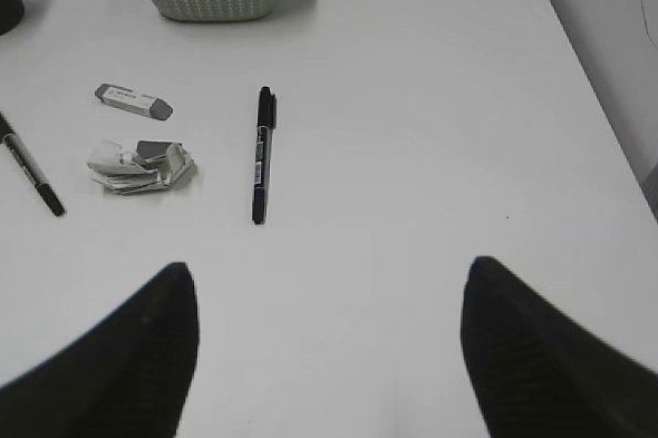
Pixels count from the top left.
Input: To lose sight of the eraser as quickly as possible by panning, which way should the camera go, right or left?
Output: right
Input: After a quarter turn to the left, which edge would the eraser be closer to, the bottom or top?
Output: bottom
